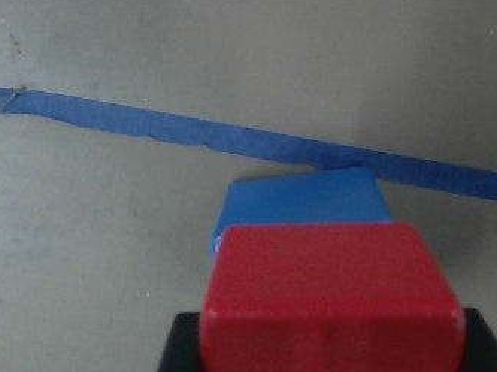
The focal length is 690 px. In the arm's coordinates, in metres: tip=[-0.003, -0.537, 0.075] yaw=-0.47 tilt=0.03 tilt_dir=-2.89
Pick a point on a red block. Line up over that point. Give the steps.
Red block: at (330, 338)
Spot straight below the gripper: (325, 352)
Error right in the image ≈ 0.000 m
Error up in the image ≈ 0.020 m
Image right, in the arm's axes = (cos(yaw), sin(yaw)) = (cos(-0.47), sin(-0.47)) = (0.892, -0.453)
Image up, in the arm's axes = (-sin(yaw), cos(yaw)) = (0.453, 0.892)
Move = error right * image right + error up * image up = 0.000 * (0.892, -0.453) + 0.020 * (0.453, 0.892) = (0.009, 0.018) m
Goal = tip + move = (-0.003, -0.537) + (0.009, 0.018) = (0.006, -0.519) m
Length of the move = sqrt(0.009^2 + 0.018^2) = 0.02012 m
Lined up before the move (within 0.02 m)? 0.02012 >= 0.02, so no
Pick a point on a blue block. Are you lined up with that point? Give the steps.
Blue block: at (299, 200)
Spot straight below the gripper: (325, 352)
Error right in the image ≈ -0.005 m
Error up in the image ≈ 0.022 m
Image right, in the arm's axes = (cos(yaw), sin(yaw)) = (cos(-0.47), sin(-0.47)) = (0.892, -0.453)
Image up, in the arm's axes = (-sin(yaw), cos(yaw)) = (0.453, 0.892)
Move = error right * image right + error up * image up = -0.005 * (0.892, -0.453) + 0.022 * (0.453, 0.892) = (0.006, 0.022) m
Goal = tip + move = (-0.003, -0.537) + (0.006, 0.022) = (0.003, -0.515) m
Length of the move = sqrt(0.006^2 + 0.022^2) = 0.023 m
Lined up (within 0.02 m)? 0.023 >= 0.02, so no
